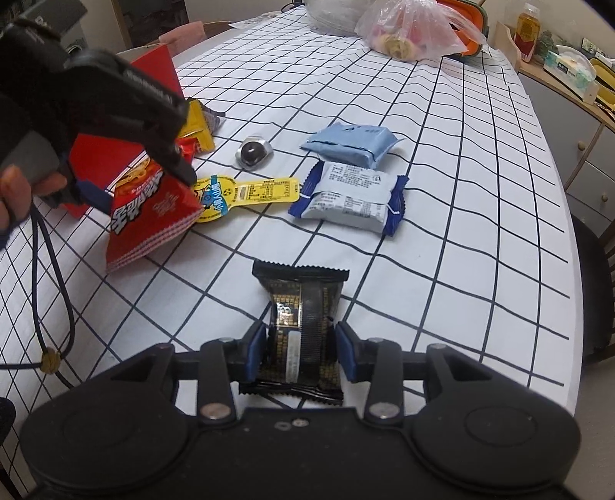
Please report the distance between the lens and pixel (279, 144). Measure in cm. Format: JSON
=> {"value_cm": 27.0}
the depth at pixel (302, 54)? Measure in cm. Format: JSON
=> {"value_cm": 42.2}
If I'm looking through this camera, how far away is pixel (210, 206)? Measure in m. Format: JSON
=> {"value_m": 0.218}
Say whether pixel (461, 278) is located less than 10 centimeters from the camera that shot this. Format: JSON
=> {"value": false}
